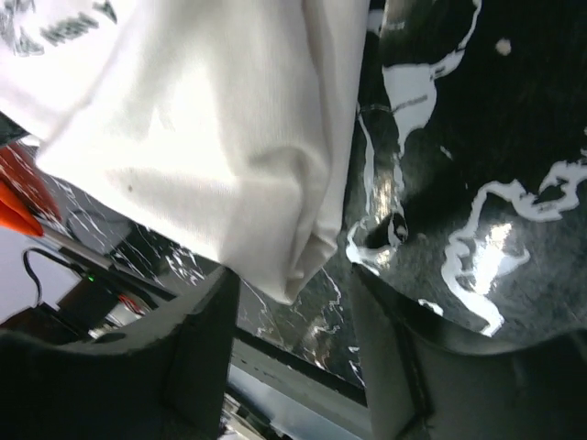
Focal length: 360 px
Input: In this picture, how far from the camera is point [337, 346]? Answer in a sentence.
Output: That's 0.244 m.
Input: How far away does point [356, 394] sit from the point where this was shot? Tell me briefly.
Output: Estimated at 0.307 m.
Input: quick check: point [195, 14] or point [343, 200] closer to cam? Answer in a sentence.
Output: Point [195, 14] is nearer the lens.
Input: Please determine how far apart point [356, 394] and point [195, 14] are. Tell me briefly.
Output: Close to 0.308 m.
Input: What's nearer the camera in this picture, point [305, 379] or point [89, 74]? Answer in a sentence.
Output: Point [89, 74] is closest.
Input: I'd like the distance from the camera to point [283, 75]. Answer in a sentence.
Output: The camera is 0.084 m from point [283, 75].
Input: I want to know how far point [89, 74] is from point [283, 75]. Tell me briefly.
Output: ~0.066 m
